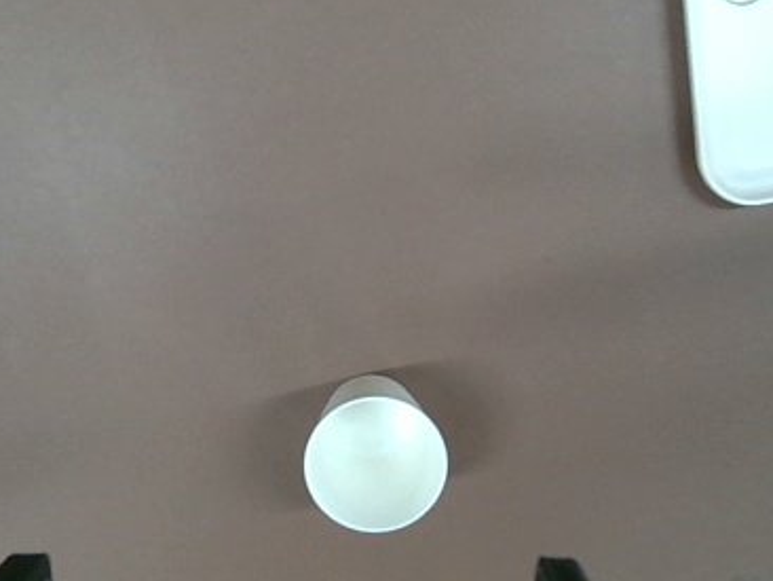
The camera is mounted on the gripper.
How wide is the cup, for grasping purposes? 7.5 centimeters
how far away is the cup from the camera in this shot 44.3 centimeters
